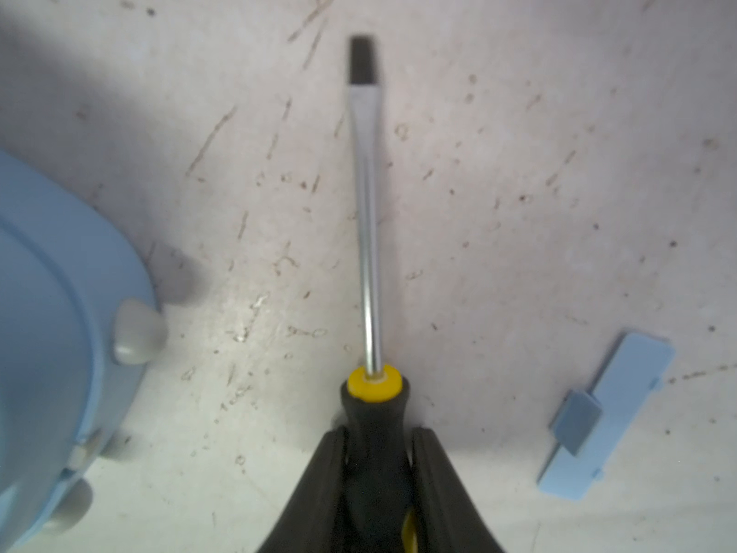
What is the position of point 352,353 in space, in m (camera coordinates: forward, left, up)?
(0.089, 0.004, -0.020)

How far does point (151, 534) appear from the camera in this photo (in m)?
0.110

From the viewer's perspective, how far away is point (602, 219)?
77 mm

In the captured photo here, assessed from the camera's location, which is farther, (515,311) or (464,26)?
(515,311)

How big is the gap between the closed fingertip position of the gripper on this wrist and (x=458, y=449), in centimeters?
2.6

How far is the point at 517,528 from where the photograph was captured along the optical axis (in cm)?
11.0

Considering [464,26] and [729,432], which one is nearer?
[464,26]

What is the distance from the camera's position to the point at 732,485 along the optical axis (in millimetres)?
104

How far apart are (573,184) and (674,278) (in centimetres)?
4.0

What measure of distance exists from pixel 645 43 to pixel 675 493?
0.131 meters

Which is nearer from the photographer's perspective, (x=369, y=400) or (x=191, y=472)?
(x=369, y=400)

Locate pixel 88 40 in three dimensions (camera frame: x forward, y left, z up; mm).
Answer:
(66, 59, 46)

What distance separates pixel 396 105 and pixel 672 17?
6.2 centimetres

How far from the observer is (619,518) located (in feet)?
0.355

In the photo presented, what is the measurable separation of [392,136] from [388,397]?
0.196 feet

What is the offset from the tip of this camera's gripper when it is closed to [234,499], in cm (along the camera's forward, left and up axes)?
(0.9, 4.7, -2.0)

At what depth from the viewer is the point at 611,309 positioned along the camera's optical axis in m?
0.085

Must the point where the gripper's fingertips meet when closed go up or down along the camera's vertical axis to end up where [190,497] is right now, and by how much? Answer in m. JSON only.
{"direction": "down", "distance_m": 0.020}

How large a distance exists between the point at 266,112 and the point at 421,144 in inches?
1.41

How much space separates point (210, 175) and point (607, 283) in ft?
0.344

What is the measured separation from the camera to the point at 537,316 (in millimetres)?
85

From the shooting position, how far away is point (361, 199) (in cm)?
7.4

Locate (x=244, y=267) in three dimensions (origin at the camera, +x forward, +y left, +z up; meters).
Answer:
(0.081, 0.032, 0.002)

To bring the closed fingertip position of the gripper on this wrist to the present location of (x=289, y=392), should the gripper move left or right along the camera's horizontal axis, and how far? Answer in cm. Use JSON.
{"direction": "left", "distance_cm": 2.6}

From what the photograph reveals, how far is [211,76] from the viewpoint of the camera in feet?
0.222
